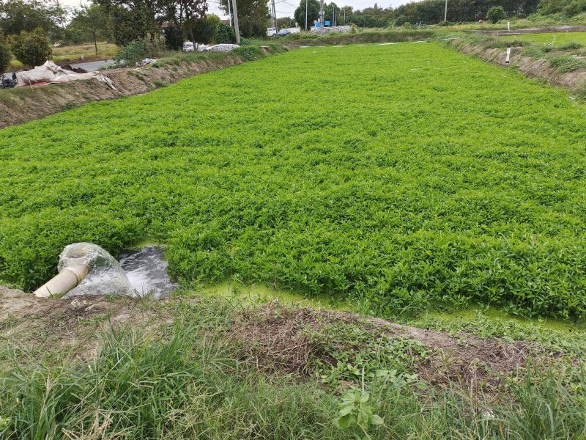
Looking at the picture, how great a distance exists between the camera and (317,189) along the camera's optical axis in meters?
5.09

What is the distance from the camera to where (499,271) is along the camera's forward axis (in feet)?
10.8

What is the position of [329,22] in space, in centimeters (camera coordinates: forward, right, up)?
(6034, 655, 3498)

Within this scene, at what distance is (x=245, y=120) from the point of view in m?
8.59

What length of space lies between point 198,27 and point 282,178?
26.7 metres

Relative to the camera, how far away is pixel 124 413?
179 cm

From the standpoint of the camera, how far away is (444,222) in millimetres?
4141

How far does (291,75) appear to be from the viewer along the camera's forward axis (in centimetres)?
1435

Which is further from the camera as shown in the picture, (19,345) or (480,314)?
(480,314)

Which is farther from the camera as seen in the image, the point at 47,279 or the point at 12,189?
the point at 12,189

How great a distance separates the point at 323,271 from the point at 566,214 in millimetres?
3097

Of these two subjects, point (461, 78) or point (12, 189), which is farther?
point (461, 78)

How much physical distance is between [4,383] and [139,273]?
7.26 feet

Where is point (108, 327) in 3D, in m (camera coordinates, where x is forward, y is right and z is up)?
(2.73, -1.47, -0.86)

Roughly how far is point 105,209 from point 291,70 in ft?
44.0

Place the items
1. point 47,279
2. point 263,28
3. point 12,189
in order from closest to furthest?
1. point 47,279
2. point 12,189
3. point 263,28

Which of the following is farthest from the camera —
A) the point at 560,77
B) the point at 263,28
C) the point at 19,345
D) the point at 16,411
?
the point at 263,28

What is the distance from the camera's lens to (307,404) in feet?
6.36

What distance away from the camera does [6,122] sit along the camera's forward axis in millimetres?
9297

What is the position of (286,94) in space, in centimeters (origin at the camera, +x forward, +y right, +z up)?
(1100, -22, 403)

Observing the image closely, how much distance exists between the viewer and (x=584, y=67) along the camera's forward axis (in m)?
9.45

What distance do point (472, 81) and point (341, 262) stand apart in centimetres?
1017

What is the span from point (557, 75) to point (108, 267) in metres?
12.7
